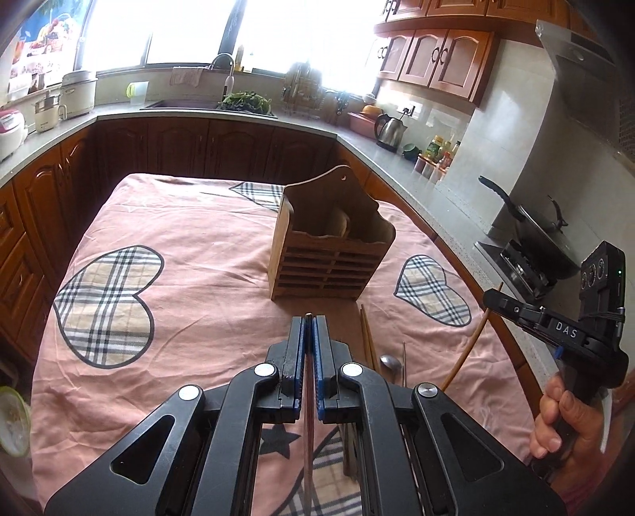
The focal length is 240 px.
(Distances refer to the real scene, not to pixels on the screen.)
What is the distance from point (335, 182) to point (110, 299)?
33.9cm

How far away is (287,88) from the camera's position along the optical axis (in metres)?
1.313

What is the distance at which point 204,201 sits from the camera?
0.472 meters

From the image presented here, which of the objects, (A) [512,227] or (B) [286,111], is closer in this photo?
(A) [512,227]

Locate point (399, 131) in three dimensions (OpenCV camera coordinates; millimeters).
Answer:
(596, -813, 1318)

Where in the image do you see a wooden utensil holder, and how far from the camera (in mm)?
(329, 254), 304 mm

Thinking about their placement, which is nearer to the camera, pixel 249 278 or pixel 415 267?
pixel 249 278

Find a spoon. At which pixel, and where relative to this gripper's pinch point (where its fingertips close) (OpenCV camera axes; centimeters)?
(390, 362), offset (11.5, 10.4, 16.7)

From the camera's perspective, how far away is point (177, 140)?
1.059 m

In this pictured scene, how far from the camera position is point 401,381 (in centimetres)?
28.3

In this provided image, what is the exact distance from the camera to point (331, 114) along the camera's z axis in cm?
151.1

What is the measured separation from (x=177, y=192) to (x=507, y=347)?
0.817 meters

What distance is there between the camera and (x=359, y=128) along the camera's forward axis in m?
1.528

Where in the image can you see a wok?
(535,233)

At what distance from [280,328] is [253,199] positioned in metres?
0.329

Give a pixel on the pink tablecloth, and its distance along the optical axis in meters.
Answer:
[190, 286], 0.306 meters

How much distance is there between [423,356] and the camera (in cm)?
32.2

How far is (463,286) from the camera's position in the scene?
497mm

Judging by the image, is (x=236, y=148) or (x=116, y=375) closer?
(x=116, y=375)

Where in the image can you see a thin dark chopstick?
(308, 429)

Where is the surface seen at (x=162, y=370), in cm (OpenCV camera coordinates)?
(-15.3, 11.8, 21.0)

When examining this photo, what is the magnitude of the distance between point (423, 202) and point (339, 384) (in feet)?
2.596

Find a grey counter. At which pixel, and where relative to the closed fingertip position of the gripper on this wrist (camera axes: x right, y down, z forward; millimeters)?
(448, 206), offset (549, -242, 682)
